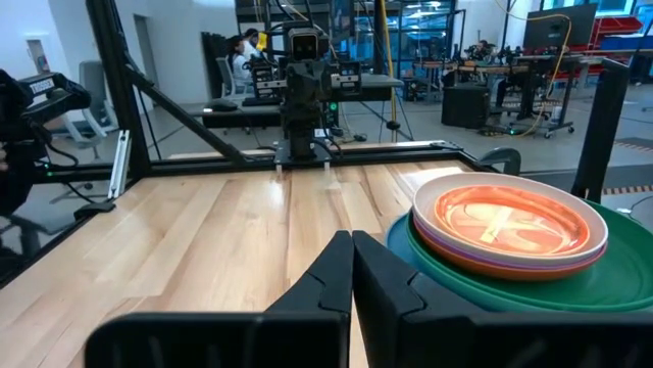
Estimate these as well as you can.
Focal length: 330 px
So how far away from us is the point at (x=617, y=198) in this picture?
2.49 meters
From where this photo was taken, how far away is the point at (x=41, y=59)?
3.60 meters
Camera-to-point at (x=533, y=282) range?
0.30 meters
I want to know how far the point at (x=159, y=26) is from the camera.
4.86 meters
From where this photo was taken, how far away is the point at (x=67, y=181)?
0.72 meters
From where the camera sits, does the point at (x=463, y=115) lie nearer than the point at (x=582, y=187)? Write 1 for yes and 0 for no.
0
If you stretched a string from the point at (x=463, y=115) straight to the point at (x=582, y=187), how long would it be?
2.42 meters
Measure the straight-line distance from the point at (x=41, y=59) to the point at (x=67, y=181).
4.08 meters
